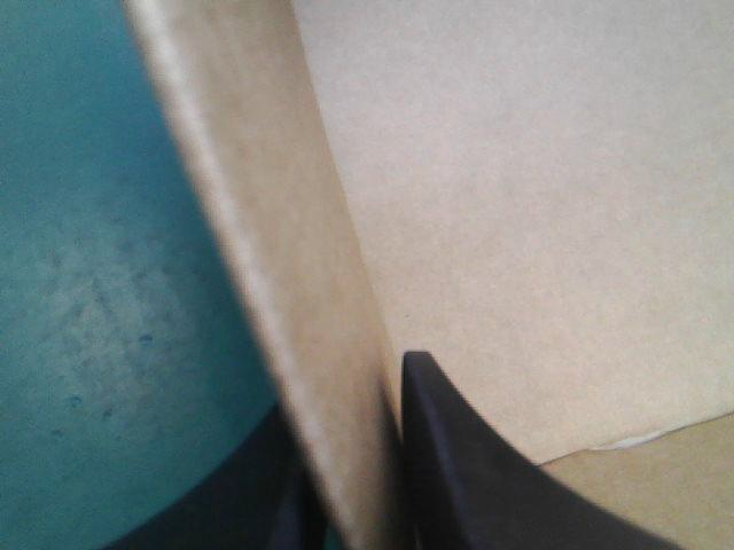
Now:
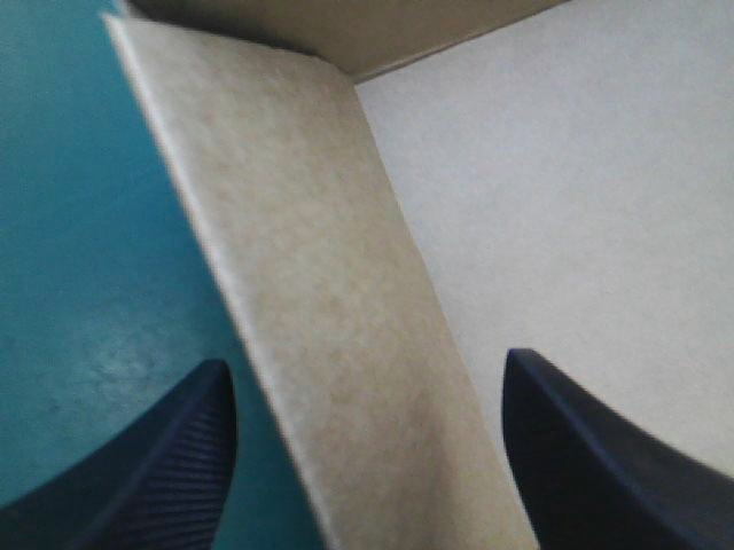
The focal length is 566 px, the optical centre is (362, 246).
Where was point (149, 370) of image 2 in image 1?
[43, 272]
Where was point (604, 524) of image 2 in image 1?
on the gripper
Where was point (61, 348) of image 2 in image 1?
out of view
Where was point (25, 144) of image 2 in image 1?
out of view
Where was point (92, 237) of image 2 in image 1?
out of view
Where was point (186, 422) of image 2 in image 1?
on the gripper
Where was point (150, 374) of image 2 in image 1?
[45, 275]
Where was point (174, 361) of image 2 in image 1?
[72, 259]
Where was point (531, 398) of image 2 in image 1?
on the gripper
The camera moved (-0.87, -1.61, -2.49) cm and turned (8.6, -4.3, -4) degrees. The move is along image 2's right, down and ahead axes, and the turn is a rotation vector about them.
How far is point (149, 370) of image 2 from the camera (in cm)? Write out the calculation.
Same point in image 1: (43, 272)
Lens distortion: small
With the camera's turn undone = (43, 272) rotated by (-8.6, 4.3, 4) degrees = (89, 335)
Disparity in x = 89 − 149 = -60 px
Pixels from centre = 89 − 362 = -273 px
Depth = (focal length × move right − pixels from centre × move ahead) ÷ disparity = (566 × (-0.87) − (-273) × (-2.49)) ÷ (-60) = (-492.42 − 679.77) ÷ (-60) = -1172.19 ÷ (-60) = 19.5 cm
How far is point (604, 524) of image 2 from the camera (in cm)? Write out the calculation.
Same point in image 1: it moves with the camera, so can't triangulate
Estimated depth ≈ 7.5 cm
